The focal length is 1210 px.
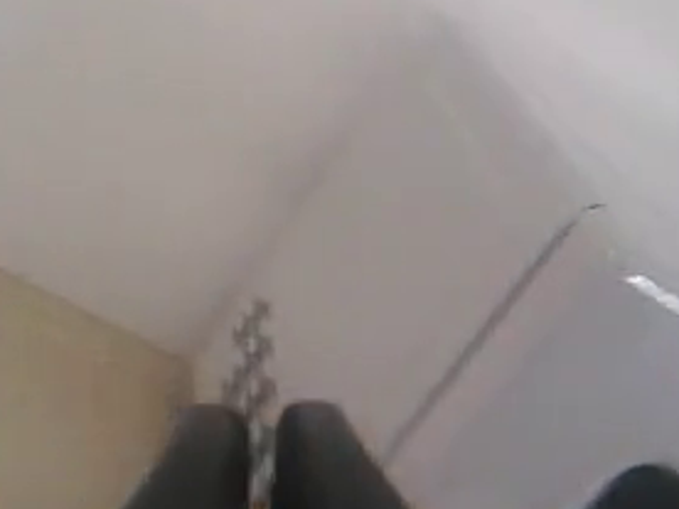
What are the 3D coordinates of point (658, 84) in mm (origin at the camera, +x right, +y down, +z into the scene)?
(169, -91, 653)

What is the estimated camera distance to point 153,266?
0.661 meters

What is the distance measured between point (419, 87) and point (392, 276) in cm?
14.1

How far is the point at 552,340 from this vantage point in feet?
1.140

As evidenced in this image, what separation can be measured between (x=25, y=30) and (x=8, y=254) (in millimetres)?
127

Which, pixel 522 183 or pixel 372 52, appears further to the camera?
pixel 372 52

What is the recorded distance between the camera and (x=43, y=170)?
0.634 metres

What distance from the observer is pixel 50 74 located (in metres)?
0.612

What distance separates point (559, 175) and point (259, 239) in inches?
11.17

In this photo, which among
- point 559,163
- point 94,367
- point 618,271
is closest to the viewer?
point 618,271

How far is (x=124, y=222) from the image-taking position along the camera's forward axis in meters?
0.650

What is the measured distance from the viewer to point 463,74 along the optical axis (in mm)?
541

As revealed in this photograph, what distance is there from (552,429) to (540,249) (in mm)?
56

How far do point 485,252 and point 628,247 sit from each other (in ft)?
0.230

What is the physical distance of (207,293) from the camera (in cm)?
67.0

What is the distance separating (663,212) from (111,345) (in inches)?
12.32

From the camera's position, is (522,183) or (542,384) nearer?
(542,384)

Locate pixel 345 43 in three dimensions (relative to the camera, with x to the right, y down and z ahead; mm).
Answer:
(3, -109, 619)

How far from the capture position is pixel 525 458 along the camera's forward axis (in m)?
0.362

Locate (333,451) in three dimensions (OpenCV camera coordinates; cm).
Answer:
(-0.1, 1.8, 11.4)

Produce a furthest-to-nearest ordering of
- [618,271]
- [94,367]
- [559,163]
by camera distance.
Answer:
[94,367] → [559,163] → [618,271]

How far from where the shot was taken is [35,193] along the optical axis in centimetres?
63.9

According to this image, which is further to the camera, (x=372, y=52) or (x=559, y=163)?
(x=372, y=52)
